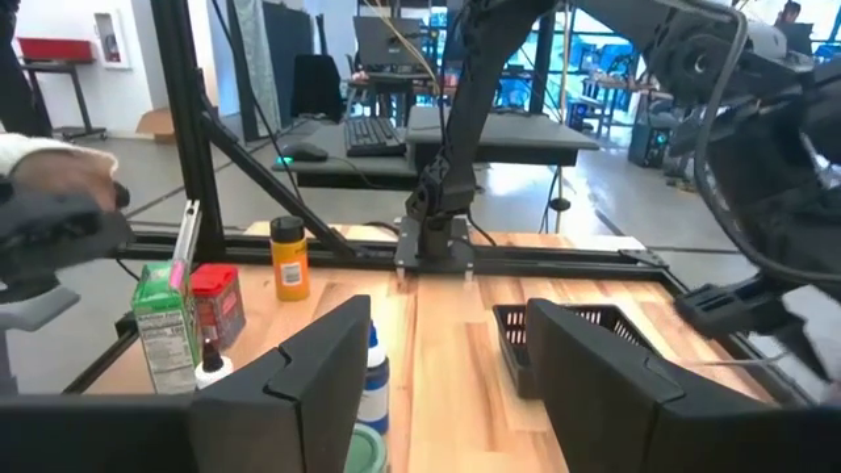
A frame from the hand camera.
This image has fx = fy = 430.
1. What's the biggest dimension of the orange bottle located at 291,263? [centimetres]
11.5 cm
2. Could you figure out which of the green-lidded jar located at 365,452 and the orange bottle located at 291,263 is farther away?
The orange bottle
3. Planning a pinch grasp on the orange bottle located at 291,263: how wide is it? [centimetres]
4.5 cm
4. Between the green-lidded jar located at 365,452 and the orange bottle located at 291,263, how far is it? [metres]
0.363 m
